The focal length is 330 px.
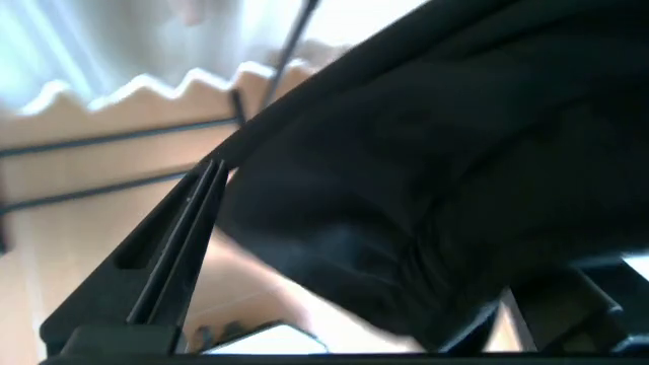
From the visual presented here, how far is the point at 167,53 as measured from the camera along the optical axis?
1021 millimetres

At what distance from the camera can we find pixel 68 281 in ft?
3.065

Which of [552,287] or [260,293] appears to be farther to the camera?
[260,293]

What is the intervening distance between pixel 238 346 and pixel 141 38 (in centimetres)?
86.8

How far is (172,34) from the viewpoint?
0.954 meters

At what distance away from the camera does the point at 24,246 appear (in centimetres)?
92.1

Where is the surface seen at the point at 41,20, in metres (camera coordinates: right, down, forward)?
(-0.604, -0.348, 0.706)

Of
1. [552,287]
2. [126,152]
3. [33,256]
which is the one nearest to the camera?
[552,287]

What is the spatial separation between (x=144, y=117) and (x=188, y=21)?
37.2 centimetres

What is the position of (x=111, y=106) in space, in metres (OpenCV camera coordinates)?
(-0.700, -0.251, 1.087)

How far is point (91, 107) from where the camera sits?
1.065 metres

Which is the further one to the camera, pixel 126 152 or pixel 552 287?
pixel 126 152

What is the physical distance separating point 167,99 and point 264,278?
2.327ft

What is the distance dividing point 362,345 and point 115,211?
3.086 ft

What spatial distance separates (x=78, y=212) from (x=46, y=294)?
23.7cm

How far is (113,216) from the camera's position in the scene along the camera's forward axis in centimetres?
101.7

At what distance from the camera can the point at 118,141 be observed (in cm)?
107.3

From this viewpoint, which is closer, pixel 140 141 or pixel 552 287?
pixel 552 287

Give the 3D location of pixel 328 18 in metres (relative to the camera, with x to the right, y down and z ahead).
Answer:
(0.017, -0.541, 1.088)

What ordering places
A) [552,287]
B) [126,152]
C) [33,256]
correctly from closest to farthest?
[552,287] → [33,256] → [126,152]

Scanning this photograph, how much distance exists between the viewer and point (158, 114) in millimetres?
1138

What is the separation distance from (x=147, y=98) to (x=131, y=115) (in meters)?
0.080

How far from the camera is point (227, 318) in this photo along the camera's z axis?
1.054 metres
